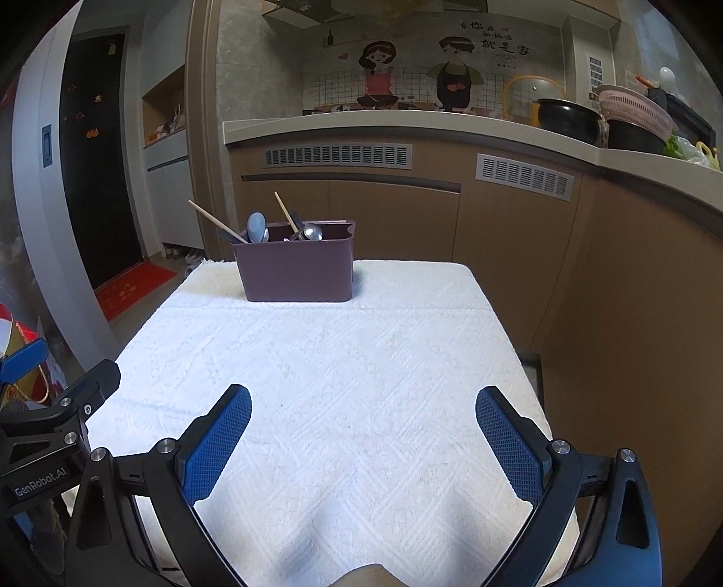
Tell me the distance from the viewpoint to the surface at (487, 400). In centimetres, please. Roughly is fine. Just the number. 10
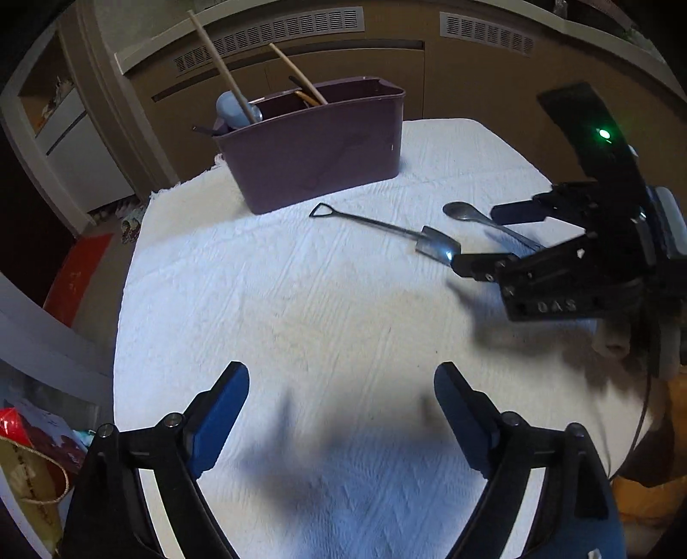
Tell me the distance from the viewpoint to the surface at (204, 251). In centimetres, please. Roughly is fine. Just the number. 26
